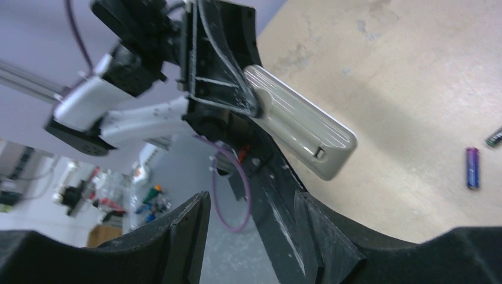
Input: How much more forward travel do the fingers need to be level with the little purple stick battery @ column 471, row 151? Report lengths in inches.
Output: 4.0 inches
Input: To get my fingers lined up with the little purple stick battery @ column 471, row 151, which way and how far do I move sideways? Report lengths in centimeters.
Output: Right by 23.7 centimeters
